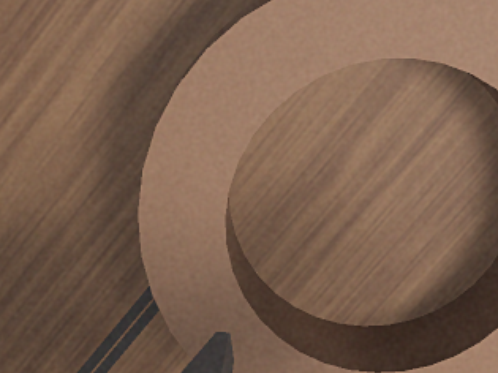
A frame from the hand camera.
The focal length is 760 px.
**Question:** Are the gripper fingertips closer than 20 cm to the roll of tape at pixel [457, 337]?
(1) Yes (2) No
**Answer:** 1

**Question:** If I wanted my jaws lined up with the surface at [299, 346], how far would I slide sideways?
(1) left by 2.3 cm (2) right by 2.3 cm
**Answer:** 1

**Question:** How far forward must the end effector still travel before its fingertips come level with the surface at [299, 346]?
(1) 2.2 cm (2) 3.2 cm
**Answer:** 2

